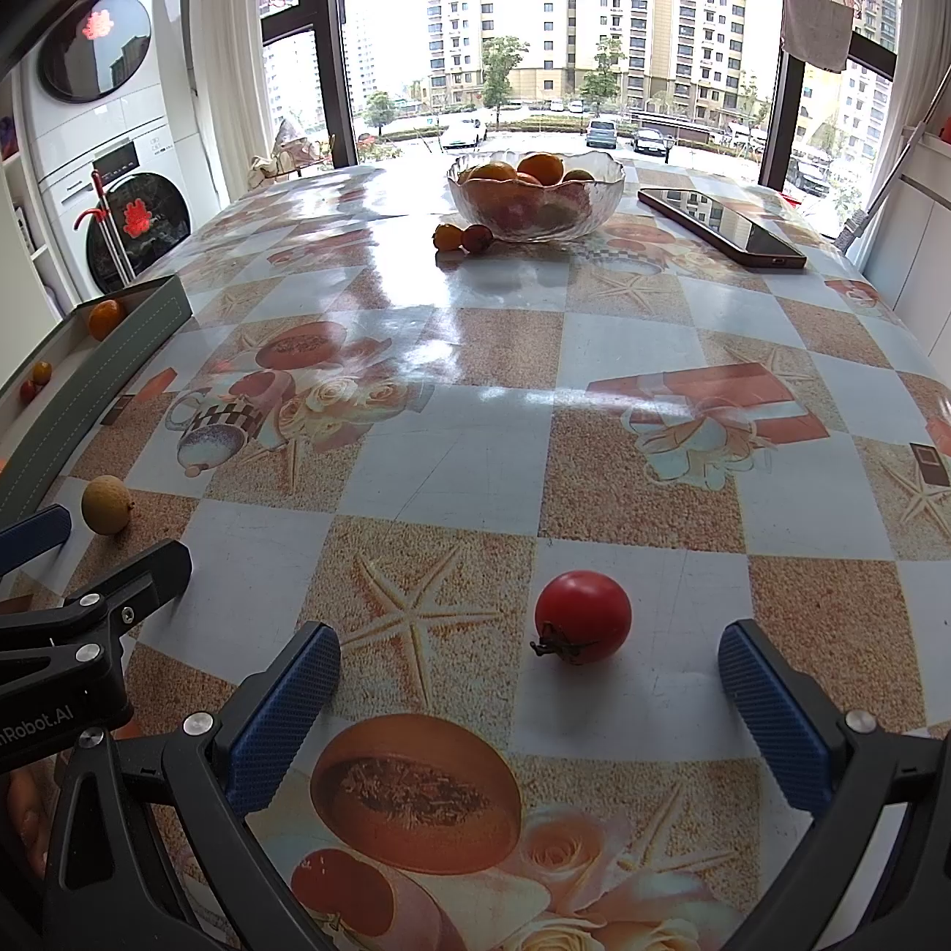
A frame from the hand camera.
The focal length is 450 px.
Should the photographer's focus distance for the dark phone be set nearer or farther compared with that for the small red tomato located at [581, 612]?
Farther.
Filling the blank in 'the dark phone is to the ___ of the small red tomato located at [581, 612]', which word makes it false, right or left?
Left.
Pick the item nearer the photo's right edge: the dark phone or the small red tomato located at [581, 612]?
The dark phone.
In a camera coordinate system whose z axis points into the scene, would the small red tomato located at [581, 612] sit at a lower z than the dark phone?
Yes.
